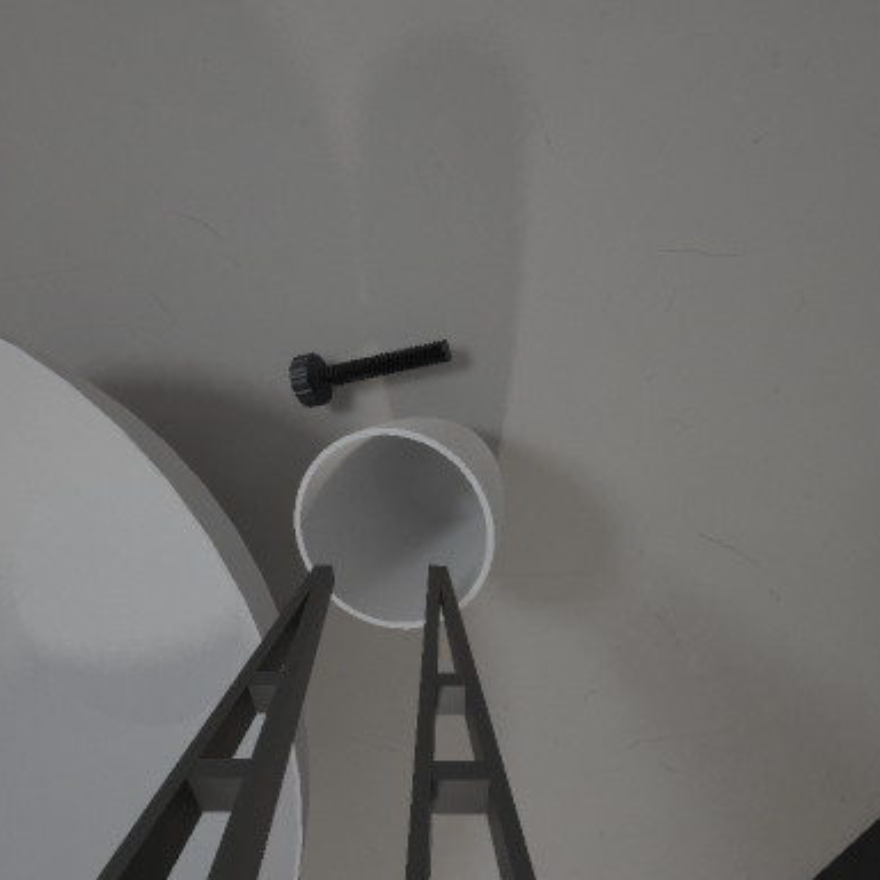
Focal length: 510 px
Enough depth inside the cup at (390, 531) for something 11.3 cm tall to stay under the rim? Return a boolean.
false

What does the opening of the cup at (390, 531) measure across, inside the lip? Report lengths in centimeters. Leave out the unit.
4.9

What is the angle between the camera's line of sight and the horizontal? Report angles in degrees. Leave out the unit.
73

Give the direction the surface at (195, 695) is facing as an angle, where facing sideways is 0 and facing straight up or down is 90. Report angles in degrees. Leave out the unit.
90

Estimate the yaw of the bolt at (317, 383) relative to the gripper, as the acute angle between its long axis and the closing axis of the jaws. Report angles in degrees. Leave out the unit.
12

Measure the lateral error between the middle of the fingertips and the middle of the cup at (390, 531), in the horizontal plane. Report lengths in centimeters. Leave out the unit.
0.6

